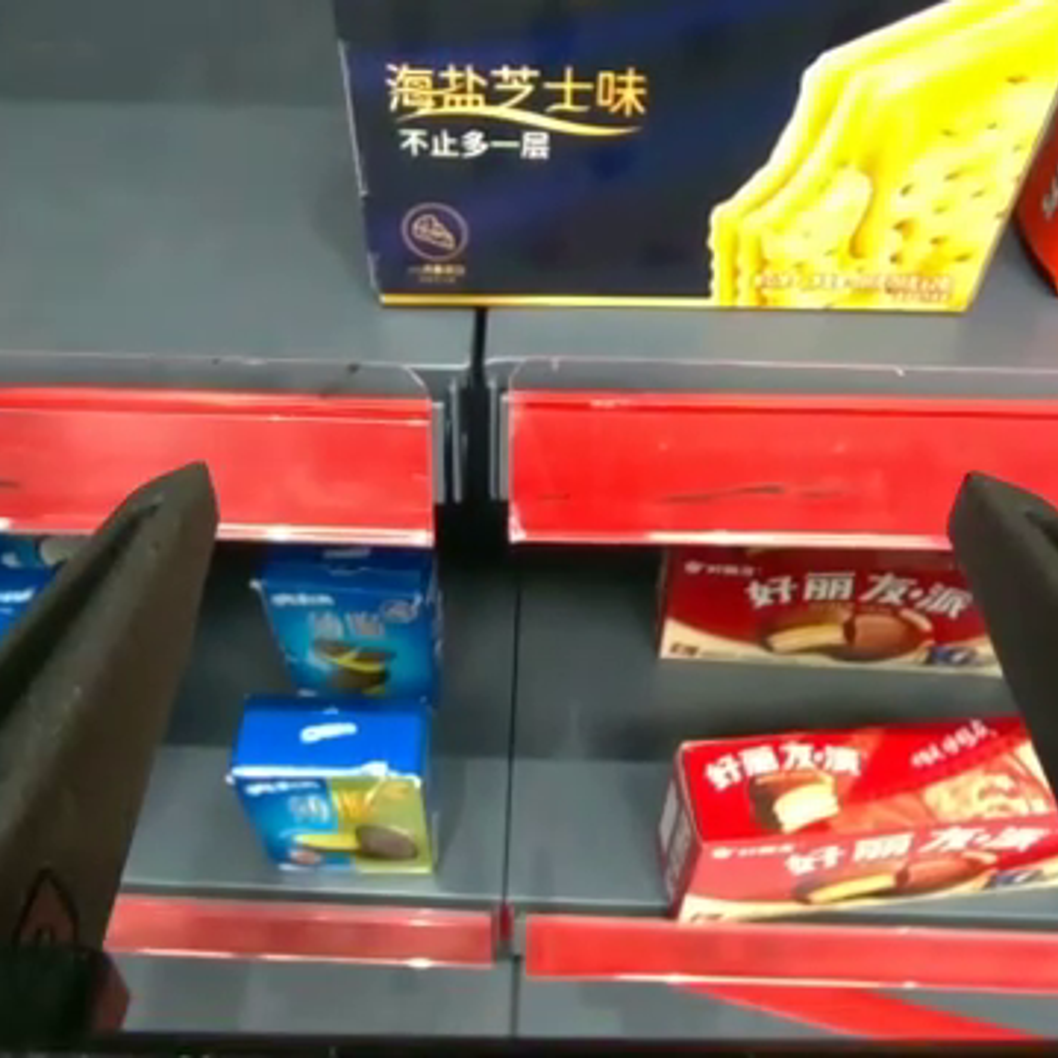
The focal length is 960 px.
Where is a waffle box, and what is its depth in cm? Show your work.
Location: (633, 151)
Endpoints: (357, 155), (1030, 155)
Span in pixels = 1030 - 357 = 673 px
Physical span ≈ 15.7 cm
Distance from the camera = focal length × physical span / span in pixels = 960 × 15.7 / 673 = 22.4 cm
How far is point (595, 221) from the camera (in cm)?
23.8
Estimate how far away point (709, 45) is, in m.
0.20
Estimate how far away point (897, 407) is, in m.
0.23
